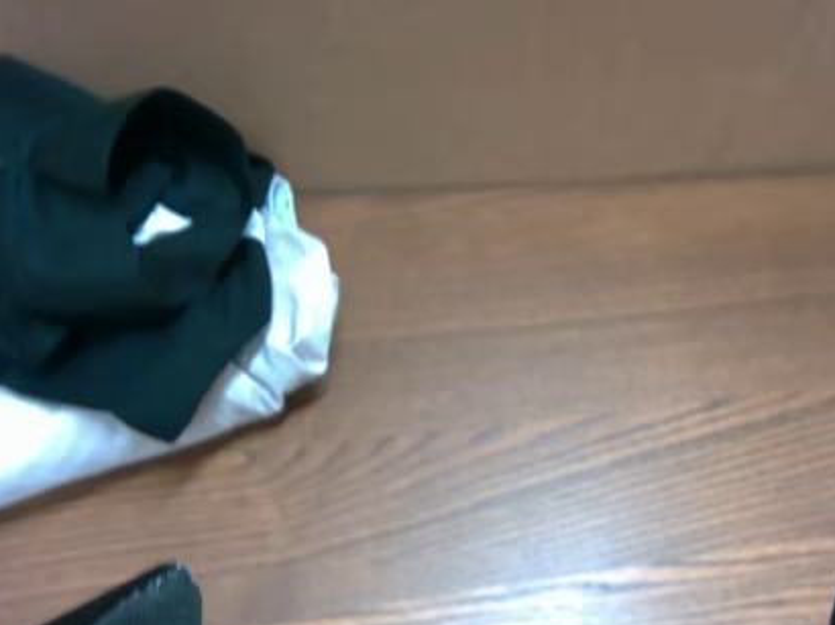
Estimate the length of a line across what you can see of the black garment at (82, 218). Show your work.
Actual size ≈ 18.0 cm
Opposite edges: (44, 398), (108, 101)
Size in the image = √((108 − 44)² + (398 − 101)²) = 304 px
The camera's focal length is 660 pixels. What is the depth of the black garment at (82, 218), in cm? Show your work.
Depth = focal length × actual size ÷ size in the image = 660 × 18.0 ÷ 304 = 39.1 cm
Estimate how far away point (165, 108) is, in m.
0.410
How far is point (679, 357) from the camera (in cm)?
55.7
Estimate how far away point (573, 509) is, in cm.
47.5
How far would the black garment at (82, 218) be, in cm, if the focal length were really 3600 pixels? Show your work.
Depth = focal length × actual size ÷ size in the image = 3600 × 18.0 ÷ 304 = 213.2 cm
